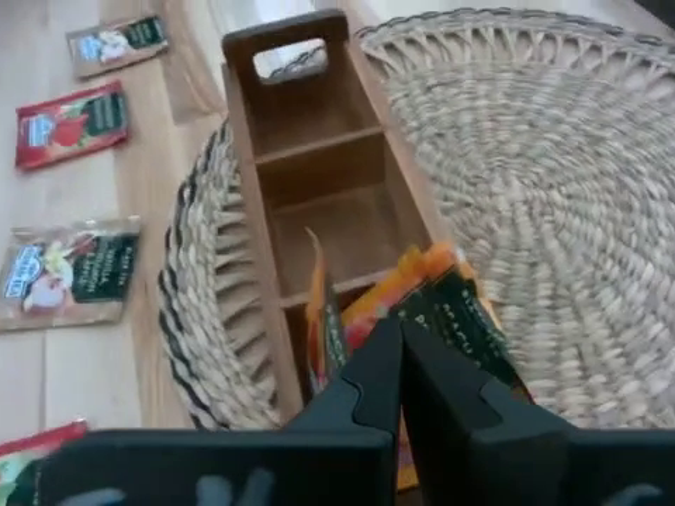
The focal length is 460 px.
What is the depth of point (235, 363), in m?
0.213
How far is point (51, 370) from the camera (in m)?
0.224
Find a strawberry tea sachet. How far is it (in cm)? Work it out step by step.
Location: (73, 125)
Edges: (17, 141), (126, 110)
Apparent size = √((126 - 17)² + (141 - 110)²) = 113 px
True size ≈ 7.7 cm
Depth = focal length × true size / apparent size = 460 × 7.7 / 113 = 31.3 cm
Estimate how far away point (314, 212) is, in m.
0.243
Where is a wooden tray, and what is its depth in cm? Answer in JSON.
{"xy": [332, 177], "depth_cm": 23.7}
